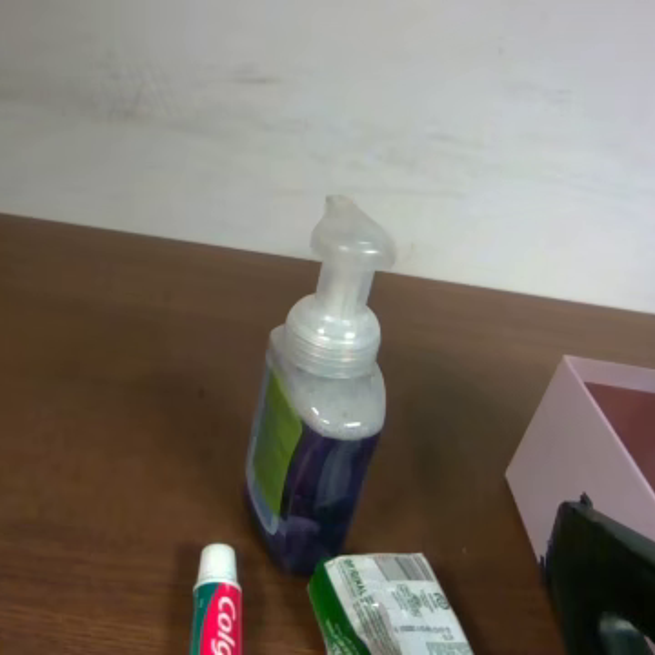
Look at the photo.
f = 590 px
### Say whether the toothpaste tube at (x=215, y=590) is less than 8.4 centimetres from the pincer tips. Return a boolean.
false

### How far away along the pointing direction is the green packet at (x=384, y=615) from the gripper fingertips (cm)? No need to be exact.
9

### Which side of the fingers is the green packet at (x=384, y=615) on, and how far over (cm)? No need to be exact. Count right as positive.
5

